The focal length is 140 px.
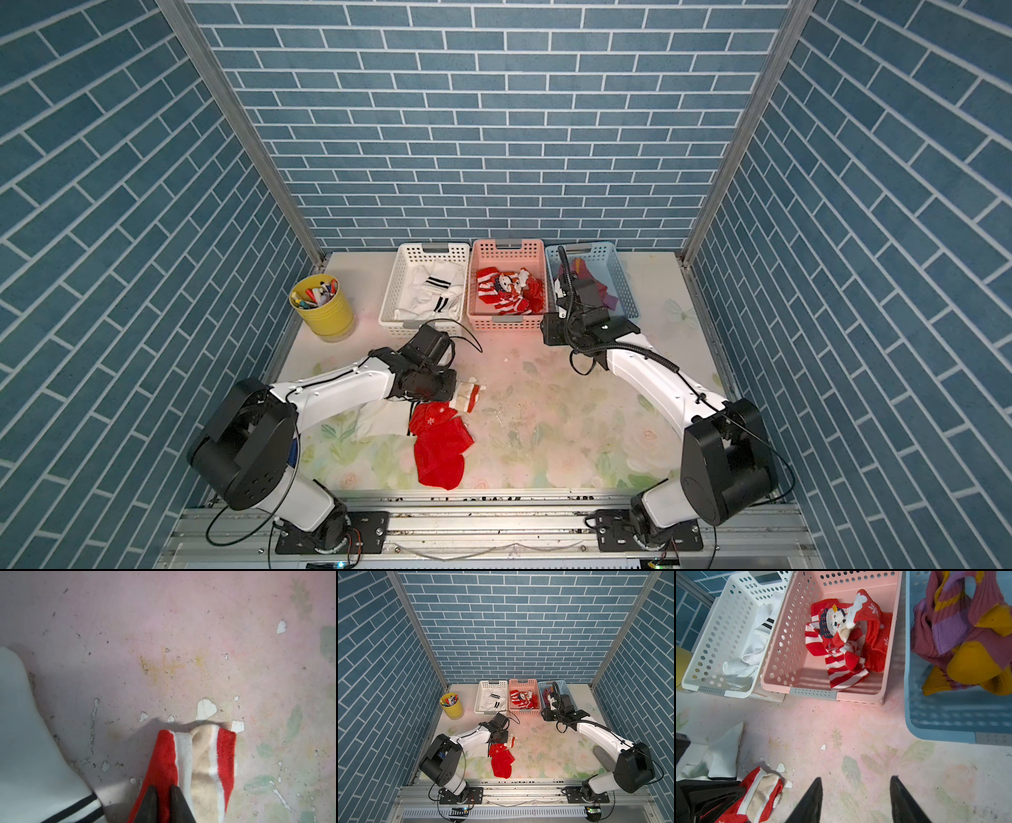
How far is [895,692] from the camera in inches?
10.19

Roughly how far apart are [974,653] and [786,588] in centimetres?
33.9

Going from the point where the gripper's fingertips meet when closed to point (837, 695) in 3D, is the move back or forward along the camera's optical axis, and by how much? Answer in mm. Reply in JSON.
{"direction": "forward", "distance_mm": 107}

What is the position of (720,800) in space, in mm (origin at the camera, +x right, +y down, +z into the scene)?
(-184, 143, 217)

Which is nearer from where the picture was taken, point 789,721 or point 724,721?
point 789,721

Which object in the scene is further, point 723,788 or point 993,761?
point 723,788

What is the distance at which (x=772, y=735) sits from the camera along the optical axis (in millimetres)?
319

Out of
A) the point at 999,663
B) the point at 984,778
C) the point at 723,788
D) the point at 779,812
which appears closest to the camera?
the point at 999,663

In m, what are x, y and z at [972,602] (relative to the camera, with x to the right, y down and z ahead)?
(0.159, -0.109, 0.169)

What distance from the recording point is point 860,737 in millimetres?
257

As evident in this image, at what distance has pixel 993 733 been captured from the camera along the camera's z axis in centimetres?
13.1

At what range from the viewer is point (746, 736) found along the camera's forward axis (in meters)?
0.342

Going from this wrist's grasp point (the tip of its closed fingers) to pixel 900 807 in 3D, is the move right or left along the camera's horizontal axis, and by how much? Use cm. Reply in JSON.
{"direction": "right", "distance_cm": 2.3}

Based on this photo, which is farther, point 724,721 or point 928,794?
point 724,721

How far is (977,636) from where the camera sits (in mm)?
174

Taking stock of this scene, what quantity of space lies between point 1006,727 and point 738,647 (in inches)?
23.61

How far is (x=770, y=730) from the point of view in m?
0.325

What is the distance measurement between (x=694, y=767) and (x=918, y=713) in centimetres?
52.9

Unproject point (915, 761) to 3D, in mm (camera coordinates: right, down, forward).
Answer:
(115, 97, 218)

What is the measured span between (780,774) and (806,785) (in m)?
0.061

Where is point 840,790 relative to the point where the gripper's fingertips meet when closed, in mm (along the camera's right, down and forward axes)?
(-13, 98, 149)

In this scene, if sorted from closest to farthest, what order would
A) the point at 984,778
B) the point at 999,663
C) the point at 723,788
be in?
the point at 999,663, the point at 984,778, the point at 723,788

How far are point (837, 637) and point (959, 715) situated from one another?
0.227m

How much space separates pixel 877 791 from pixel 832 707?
16.1 centimetres

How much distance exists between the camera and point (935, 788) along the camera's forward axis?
200 millimetres

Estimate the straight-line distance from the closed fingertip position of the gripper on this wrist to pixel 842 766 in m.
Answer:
0.172

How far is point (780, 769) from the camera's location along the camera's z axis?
0.951 ft
